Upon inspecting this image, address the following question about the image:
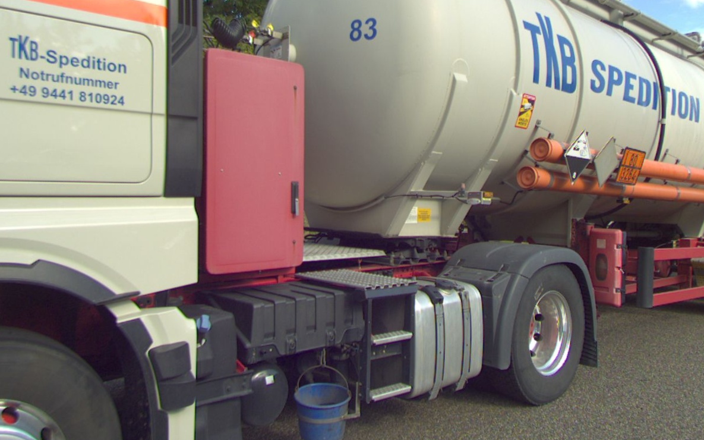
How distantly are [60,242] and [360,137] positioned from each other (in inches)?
89.1

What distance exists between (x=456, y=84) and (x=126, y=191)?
2330mm

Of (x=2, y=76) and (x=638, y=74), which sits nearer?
(x=2, y=76)

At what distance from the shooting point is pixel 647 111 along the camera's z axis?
18.6ft

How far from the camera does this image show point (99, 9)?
215 cm

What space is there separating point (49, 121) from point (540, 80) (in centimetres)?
351

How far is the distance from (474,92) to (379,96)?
68 cm

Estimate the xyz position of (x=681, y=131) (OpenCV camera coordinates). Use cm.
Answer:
(344, -89, 620)

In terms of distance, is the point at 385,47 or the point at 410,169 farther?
the point at 410,169

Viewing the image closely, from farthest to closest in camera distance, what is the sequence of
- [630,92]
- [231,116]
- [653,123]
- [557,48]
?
[653,123] → [630,92] → [557,48] → [231,116]

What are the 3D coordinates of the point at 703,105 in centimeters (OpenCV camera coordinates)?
(387, -122, 653)

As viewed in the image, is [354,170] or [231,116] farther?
[354,170]

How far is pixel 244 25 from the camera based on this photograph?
303 centimetres

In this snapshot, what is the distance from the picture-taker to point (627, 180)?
515 cm

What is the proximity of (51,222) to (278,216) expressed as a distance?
123 cm

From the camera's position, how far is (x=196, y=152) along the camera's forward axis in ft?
9.79

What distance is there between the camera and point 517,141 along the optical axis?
4539 millimetres

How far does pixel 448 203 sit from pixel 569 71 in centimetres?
141

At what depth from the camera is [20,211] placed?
2024 millimetres

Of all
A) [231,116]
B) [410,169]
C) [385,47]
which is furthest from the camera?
[410,169]

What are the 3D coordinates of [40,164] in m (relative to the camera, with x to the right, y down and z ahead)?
(-1.10, -0.19, 2.05)

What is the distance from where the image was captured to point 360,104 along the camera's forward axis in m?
3.91

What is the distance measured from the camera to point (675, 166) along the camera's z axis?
18.8 feet
